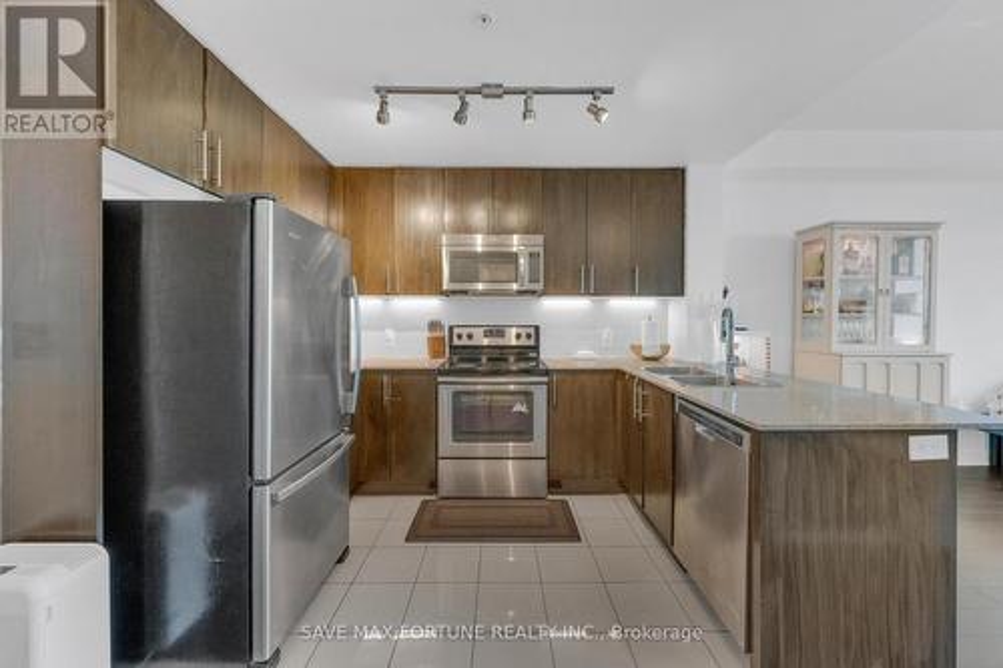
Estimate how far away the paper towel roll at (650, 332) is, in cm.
422.3
